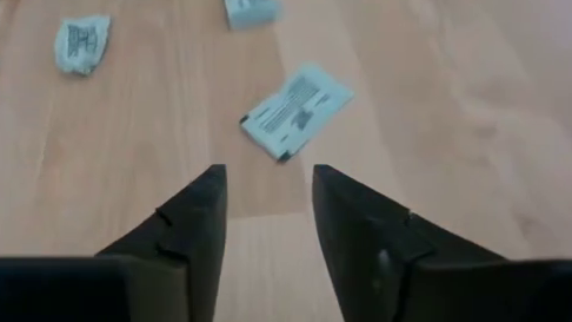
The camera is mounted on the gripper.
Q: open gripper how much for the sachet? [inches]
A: 1.3
